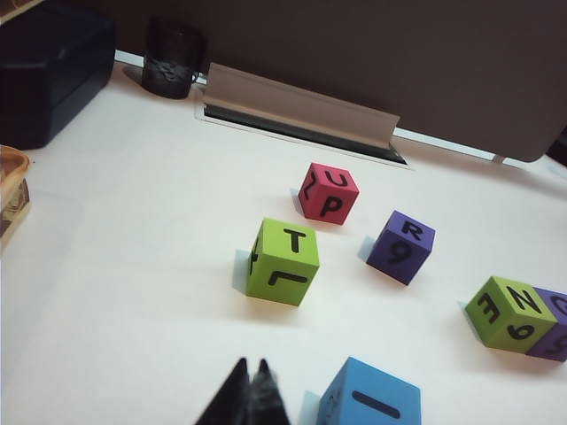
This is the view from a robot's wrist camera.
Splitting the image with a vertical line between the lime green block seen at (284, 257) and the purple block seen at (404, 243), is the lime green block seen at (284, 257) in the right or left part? left
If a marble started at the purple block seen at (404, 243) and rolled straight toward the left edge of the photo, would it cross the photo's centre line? yes
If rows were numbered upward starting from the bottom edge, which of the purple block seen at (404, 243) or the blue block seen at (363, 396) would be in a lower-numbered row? the blue block
